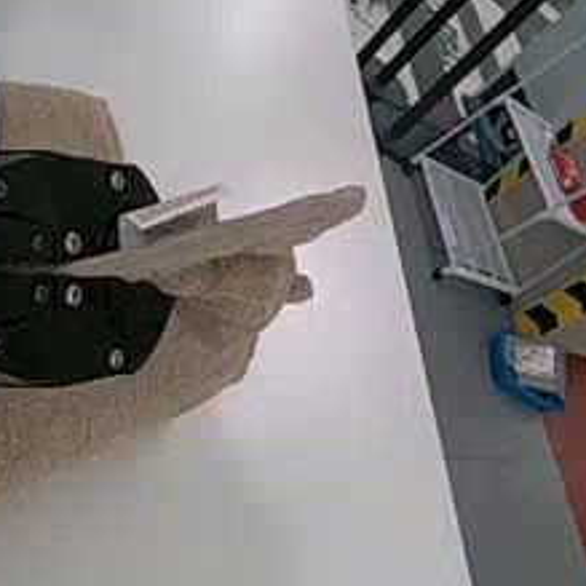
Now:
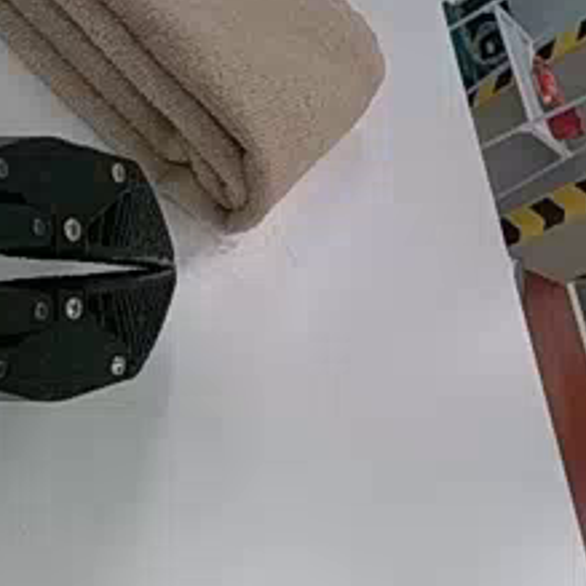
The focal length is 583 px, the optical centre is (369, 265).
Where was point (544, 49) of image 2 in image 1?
[562, 132]
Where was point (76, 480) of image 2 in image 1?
out of view
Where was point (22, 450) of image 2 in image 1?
out of view
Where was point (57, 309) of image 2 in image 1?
on the gripper
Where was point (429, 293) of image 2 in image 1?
[305, 486]
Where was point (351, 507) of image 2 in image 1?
out of view
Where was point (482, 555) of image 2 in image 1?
out of view
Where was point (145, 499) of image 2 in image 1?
out of view
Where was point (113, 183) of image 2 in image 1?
on the gripper
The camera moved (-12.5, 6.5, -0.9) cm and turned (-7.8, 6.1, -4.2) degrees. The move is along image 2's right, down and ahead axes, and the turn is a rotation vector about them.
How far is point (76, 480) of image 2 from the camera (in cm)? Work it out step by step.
Match in image 1: out of view, so can't triangulate
Depth by eye ≈ 18.0 cm
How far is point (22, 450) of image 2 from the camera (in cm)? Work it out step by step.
Match in image 1: out of view, so can't triangulate
Depth by eye ≈ 17.2 cm
